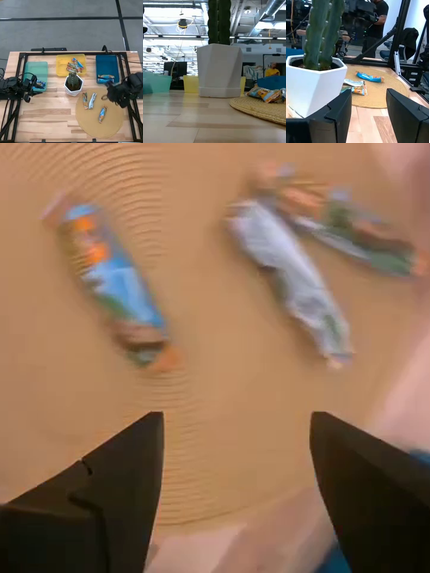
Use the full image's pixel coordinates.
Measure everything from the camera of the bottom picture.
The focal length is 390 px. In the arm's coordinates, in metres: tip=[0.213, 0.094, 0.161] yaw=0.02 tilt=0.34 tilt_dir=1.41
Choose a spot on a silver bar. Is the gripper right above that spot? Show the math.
Silver bar: pixel (288, 268)
Going straight down, the gripper lands at: (200, 380)
Gap right in the picture ≈ 0.056 m
Gap up in the picture ≈ 0.075 m
Picture right, in the arm's axes = (cos(yaw), sin(yaw)) = (cos(0.02), sin(0.02)) = (1.000, 0.020)
Picture up, in the arm's axes = (-sin(yaw), cos(yaw)) = (-0.020, 1.000)
Move = gap right · picture right + gap up · picture up = 0.056 · (1.000, 0.020) + 0.075 · (-0.020, 1.000) = (0.054, 0.076) m
Target = tip + move = (0.213, 0.094) + (0.054, 0.076) = (0.267, 0.170) m
Length of the move = √(0.054² + 0.076²) = 0.093 m
Lined up (within 0.02 m)? 0.093 ≥ 0.02, so no
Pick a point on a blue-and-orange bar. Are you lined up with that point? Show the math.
Blue-and-orange bar: pixel (116, 285)
Going straight down, the gripper lands at: (200, 380)
Gap right in the picture ≈ -0.057 m
Gap up in the picture ≈ 0.063 m
Picture right, in the arm's axes = (cos(yaw), sin(yaw)) = (cos(0.02), sin(0.02)) = (1.000, 0.020)
Picture up, in the arm's axes = (-sin(yaw), cos(yaw)) = (-0.020, 1.000)
Move = gap right · picture right + gap up · picture up = -0.057 · (1.000, 0.020) + 0.063 · (-0.020, 1.000) = (-0.058, 0.062) m
Target = tip + move = (0.213, 0.094) + (-0.058, 0.062) = (0.155, 0.156) m
Length of the move = √((-0.058)² + 0.062²) = 0.085 m
Lined up (within 0.02 m)? 0.085 ≥ 0.02, so no
